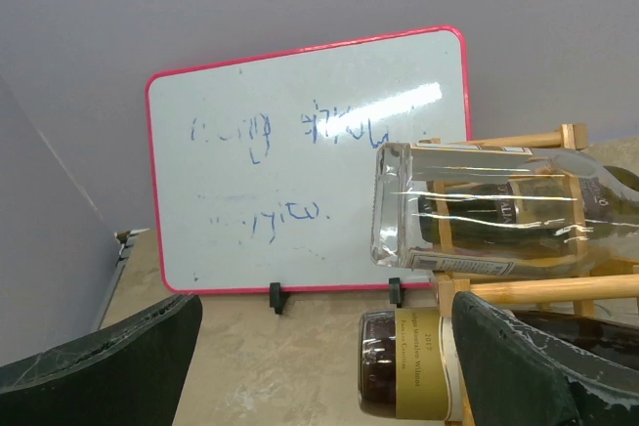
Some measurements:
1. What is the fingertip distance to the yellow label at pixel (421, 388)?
approx. 5.7 inches
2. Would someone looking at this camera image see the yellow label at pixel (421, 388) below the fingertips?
yes
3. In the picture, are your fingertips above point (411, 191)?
no
